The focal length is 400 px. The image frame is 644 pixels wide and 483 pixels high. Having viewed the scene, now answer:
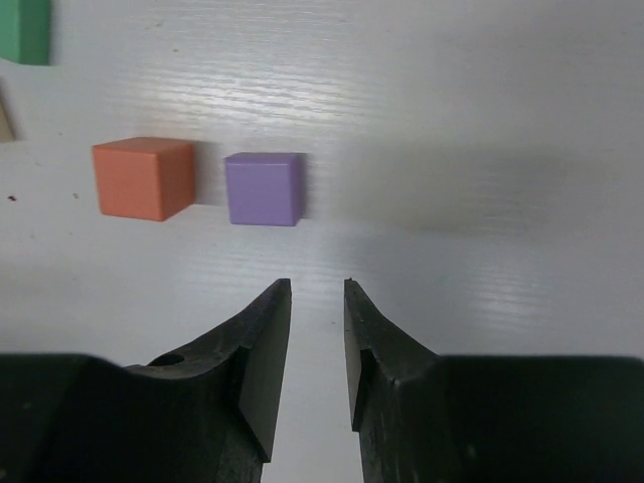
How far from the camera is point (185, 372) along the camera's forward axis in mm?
61

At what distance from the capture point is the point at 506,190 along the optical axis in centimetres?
16.4

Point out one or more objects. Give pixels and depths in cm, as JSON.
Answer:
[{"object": "purple cube", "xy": [264, 187], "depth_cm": 16.6}, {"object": "orange cube", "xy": [144, 178], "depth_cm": 15.8}]

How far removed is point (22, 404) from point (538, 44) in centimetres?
17.4

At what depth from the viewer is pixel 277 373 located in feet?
0.39

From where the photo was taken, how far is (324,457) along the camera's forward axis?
0.23 m

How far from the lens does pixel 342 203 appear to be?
17.8cm

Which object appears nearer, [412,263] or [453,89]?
[453,89]

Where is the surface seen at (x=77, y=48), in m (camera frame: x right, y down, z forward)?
(-0.112, -0.084, 0.173)

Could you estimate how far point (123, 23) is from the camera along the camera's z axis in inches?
6.55

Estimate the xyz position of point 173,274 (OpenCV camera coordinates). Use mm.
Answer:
(-82, 19, 206)

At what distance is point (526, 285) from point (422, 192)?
2.52 inches

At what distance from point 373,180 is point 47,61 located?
0.516 feet

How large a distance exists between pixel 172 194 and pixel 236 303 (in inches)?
2.63

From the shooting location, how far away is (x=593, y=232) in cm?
16.4

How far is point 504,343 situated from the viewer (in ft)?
0.62

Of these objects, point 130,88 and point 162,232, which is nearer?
point 130,88
